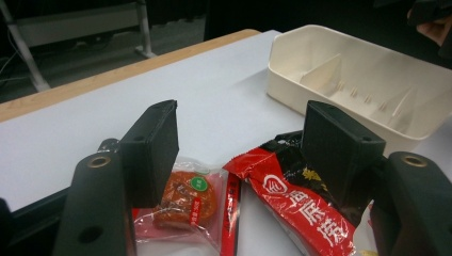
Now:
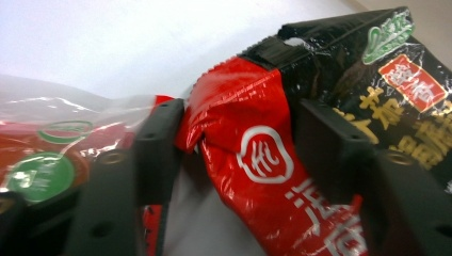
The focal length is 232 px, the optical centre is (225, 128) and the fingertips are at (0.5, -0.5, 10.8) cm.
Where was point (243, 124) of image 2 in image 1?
[264, 173]
